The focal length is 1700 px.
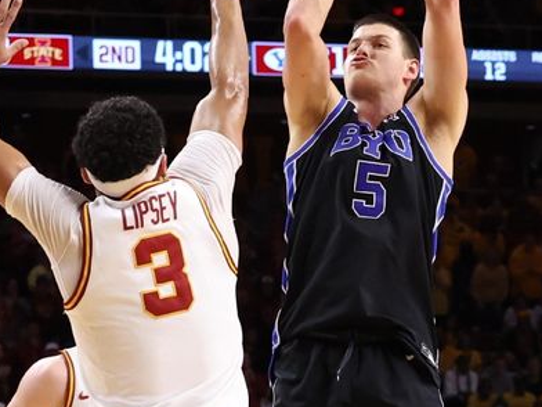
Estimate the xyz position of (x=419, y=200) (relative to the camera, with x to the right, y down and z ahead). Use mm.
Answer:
(465, -10, 5357)

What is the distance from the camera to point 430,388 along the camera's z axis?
524 cm

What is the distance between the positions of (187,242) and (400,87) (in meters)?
1.13

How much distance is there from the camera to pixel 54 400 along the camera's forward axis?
258 inches

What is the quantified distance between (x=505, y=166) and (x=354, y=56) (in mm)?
18355

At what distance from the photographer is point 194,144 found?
5082mm

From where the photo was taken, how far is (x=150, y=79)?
21.8 m

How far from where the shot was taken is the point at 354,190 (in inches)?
209

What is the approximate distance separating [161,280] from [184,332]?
0.53 ft

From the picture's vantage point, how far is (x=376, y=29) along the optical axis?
554 centimetres

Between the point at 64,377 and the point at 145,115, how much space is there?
202 centimetres

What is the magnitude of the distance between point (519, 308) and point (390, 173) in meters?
16.2

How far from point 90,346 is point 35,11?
50.4ft

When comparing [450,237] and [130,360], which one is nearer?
[130,360]

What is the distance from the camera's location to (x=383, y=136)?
5.44 m

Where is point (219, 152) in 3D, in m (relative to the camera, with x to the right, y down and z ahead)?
(-0.15, -0.15, 5.07)

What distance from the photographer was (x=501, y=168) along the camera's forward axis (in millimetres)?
23599

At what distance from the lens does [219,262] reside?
486 cm

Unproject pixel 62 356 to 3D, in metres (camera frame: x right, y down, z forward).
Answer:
(-0.82, 0.60, 6.64)

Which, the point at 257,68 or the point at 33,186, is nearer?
the point at 33,186
